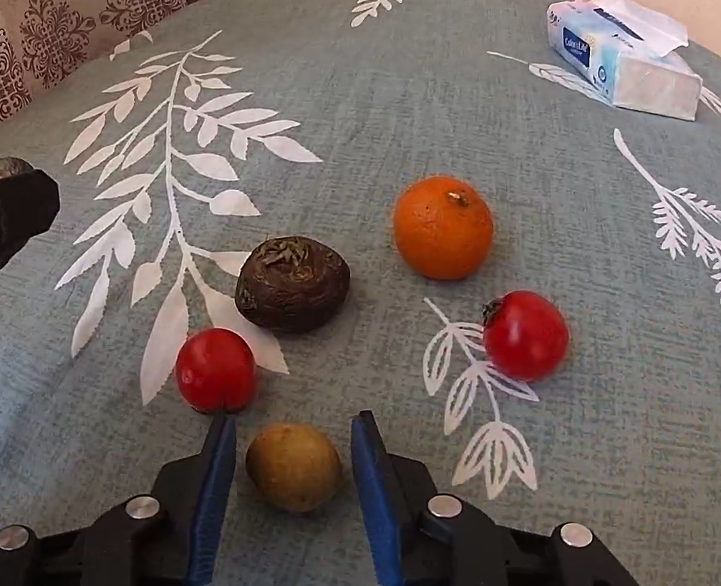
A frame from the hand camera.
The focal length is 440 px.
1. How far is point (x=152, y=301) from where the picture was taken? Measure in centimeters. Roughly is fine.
approximately 17cm
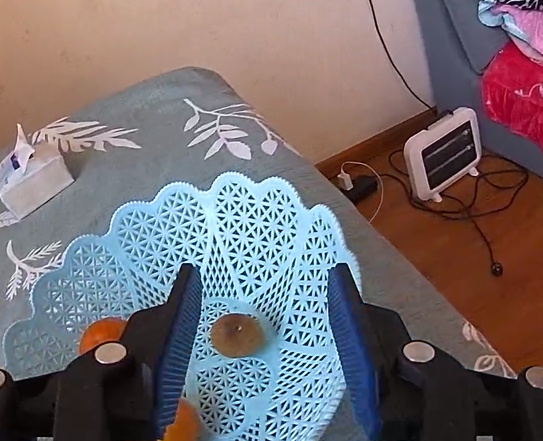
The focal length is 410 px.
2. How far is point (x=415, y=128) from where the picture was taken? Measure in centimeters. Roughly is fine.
approximately 161cm
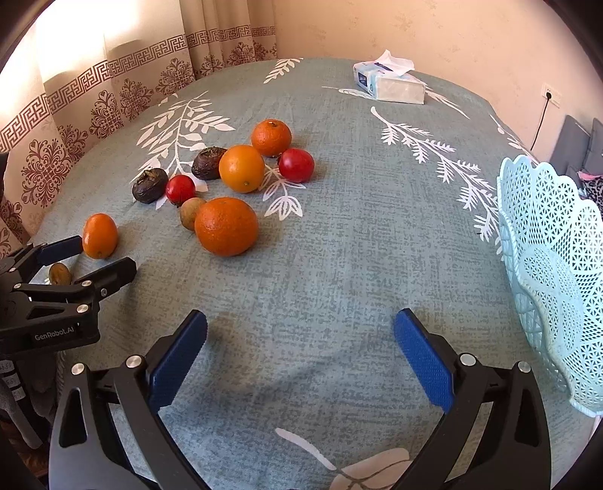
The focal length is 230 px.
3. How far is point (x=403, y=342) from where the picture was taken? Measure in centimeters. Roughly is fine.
approximately 9cm
